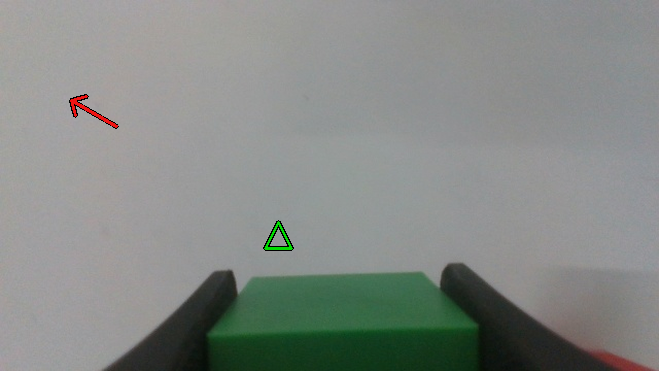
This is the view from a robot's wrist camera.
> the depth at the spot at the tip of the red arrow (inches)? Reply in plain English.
10.3 in.
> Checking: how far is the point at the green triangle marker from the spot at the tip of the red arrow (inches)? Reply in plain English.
Looks like 5.4 in.
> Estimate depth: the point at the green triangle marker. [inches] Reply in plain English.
Depth: 10.3 in.
